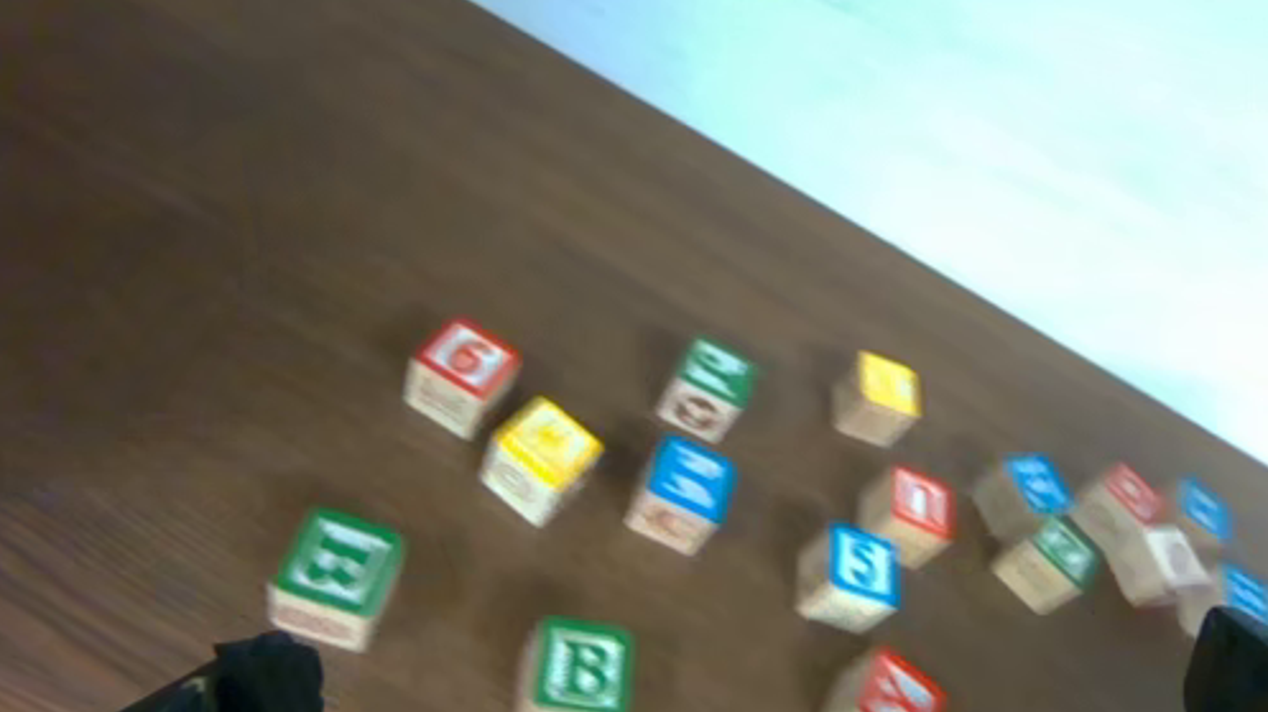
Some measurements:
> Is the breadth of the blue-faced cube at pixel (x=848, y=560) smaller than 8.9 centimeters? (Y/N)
Y
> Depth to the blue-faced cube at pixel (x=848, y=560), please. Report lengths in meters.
~0.339 meters
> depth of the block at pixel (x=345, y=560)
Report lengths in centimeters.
~26.1 centimeters
